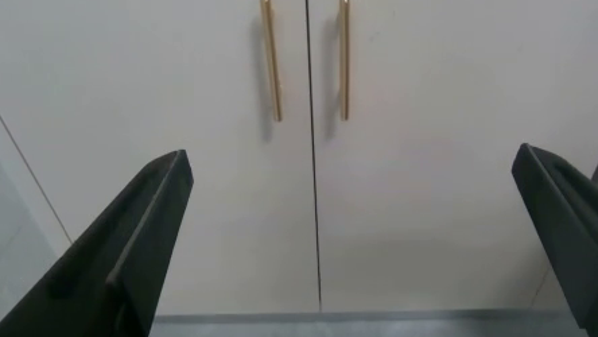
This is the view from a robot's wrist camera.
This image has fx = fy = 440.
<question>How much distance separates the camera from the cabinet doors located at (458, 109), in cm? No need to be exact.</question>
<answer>54cm</answer>
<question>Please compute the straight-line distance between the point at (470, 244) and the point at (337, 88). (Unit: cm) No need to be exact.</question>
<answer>36cm</answer>
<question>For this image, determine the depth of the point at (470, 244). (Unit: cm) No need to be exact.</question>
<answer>70cm</answer>
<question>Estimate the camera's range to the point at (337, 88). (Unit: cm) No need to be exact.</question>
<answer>52cm</answer>
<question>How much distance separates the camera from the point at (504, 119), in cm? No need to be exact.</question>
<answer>54cm</answer>
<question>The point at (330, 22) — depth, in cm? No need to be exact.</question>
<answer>47cm</answer>
